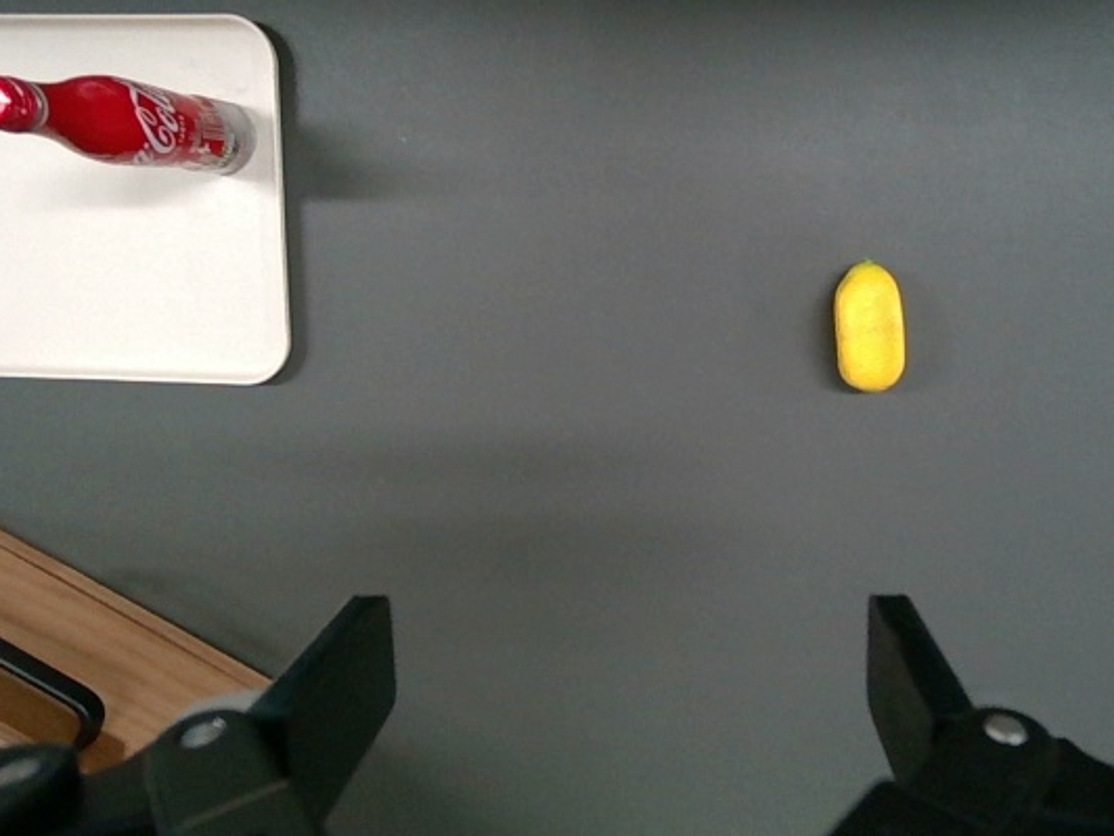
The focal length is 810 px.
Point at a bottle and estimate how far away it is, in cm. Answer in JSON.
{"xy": [120, 122], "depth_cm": 46.4}
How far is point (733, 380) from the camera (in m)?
0.58
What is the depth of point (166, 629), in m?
0.63
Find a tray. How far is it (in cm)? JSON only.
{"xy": [132, 275], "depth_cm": 59.3}
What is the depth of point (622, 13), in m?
0.55
